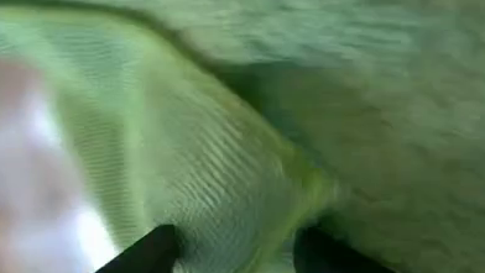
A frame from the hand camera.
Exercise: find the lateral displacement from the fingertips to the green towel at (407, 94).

The off-center distance of the green towel at (407, 94) from the gripper centerline is 29 millimetres right.

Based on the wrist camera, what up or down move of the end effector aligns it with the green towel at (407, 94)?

In the tool frame, the up-or-down offset from the tool line to the green towel at (407, 94) is 44 millimetres up.

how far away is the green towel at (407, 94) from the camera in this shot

From the viewpoint of this photo, the green towel at (407, 94) is 77 millimetres away.

